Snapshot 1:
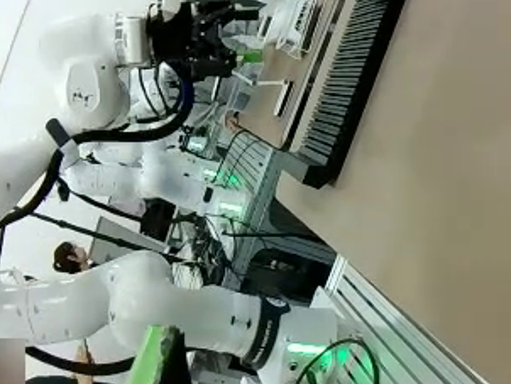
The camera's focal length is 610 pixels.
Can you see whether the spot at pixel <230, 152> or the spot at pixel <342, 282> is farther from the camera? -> the spot at pixel <230, 152>
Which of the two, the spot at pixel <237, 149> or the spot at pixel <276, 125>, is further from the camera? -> the spot at pixel <237, 149>
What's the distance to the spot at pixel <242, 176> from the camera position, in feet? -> 8.1 ft
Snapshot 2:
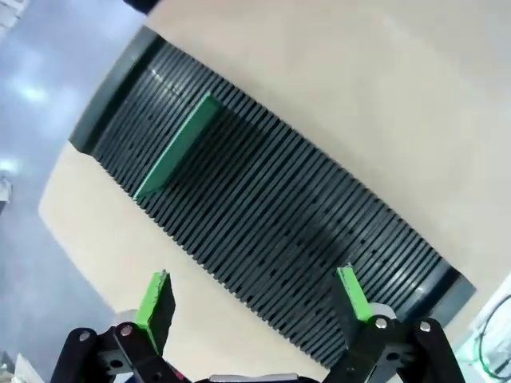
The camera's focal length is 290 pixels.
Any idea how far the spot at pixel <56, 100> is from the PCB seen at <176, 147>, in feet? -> 5.5 ft
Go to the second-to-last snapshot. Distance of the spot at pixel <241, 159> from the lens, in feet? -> 8.6 ft
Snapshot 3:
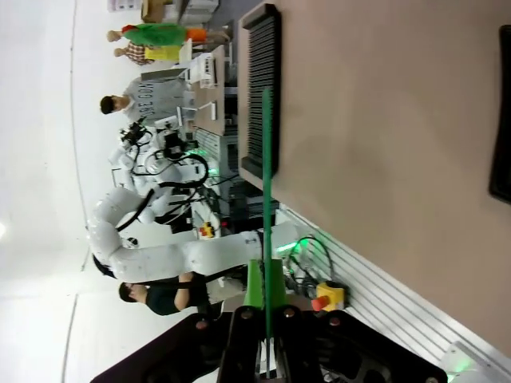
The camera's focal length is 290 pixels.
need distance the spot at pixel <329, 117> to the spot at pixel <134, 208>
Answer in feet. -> 2.5 ft
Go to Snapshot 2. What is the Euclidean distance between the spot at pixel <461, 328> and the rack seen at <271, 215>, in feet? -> 0.9 ft
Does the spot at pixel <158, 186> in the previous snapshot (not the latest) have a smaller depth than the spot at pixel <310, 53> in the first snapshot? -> yes
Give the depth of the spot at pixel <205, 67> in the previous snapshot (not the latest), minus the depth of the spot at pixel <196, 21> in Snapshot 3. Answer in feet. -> -14.3 ft
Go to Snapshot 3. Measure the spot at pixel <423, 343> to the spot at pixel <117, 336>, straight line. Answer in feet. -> 11.1 ft
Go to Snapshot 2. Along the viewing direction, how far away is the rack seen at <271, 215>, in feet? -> 1.0 ft
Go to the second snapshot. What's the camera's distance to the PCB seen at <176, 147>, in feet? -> 0.9 ft
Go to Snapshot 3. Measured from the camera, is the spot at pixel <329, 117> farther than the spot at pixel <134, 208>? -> no
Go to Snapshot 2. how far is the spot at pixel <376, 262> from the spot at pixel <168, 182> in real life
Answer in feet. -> 0.8 ft
